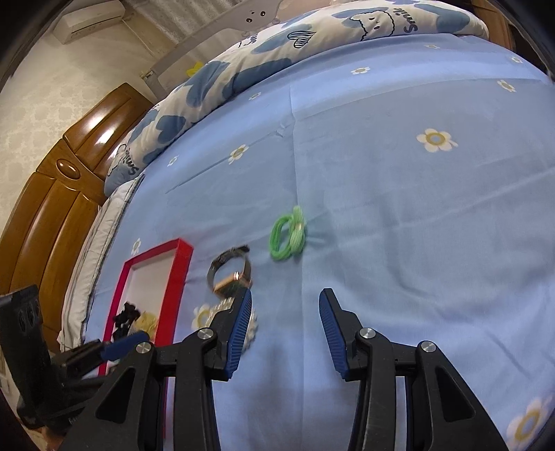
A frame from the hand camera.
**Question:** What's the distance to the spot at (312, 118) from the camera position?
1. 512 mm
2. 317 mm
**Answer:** 2.

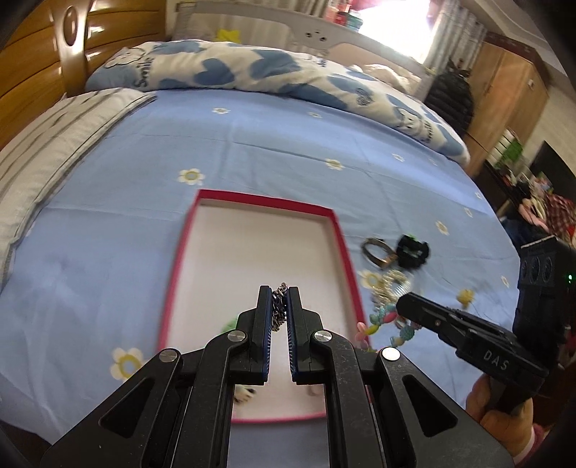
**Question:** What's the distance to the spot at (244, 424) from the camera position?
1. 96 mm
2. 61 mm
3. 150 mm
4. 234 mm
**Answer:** 3.

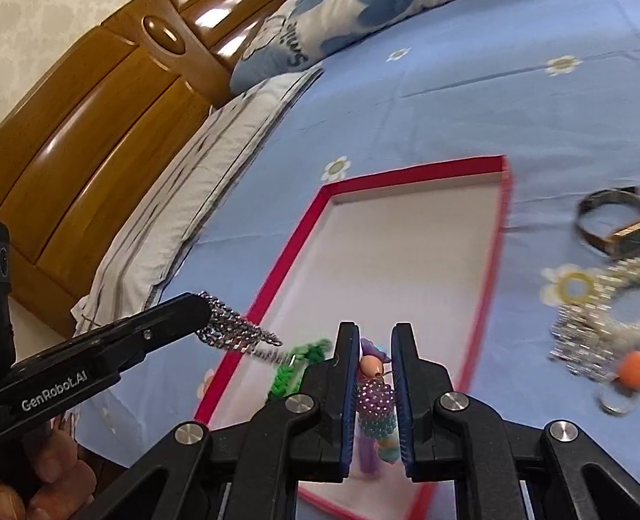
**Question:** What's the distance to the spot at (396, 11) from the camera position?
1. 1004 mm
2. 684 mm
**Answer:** 2.

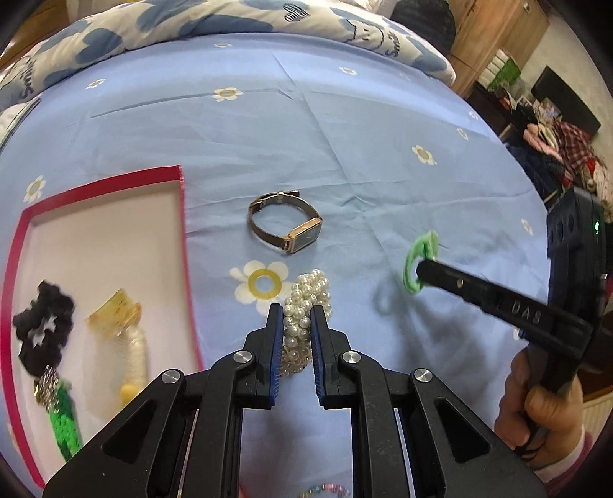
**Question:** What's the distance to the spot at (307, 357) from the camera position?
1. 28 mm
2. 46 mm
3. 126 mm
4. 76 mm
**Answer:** 3.

